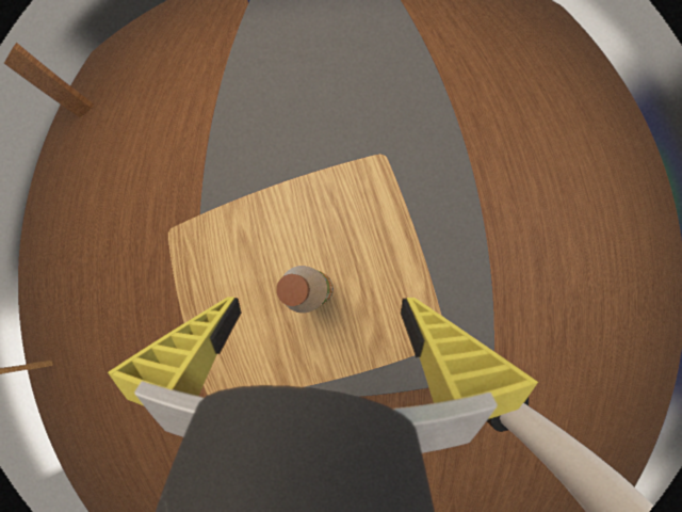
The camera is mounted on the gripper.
[request] The bottle @ (299, 289) or the point at (474, 134): which one is nearer the camera? Answer in a sentence.
[reply] The bottle @ (299, 289) is nearer the lens.
[request] If I'm looking through this camera, how far away is the point at (545, 133)? Answer in a sentence.
[reply] The camera is 1127 mm from the point at (545, 133).
[request] From the viewpoint of this shot, is the point at (369, 93) under 600 mm away? (yes/no)
[reply] yes
[request] What's the depth to the point at (554, 76)? Tell me briefly.
[reply] Around 1197 mm.
[request] Give me the range from the camera to the point at (373, 114). Answer in a sentence.
[reply] It's roughly 417 mm from the lens.
[request] Compute the depth of the point at (232, 286) in camera coordinates. Tell me briefly.
[reply] Estimated at 389 mm.
[request] Looking at this photo, what's the depth of the point at (228, 100)? Tell me briefly.
[reply] Roughly 440 mm.
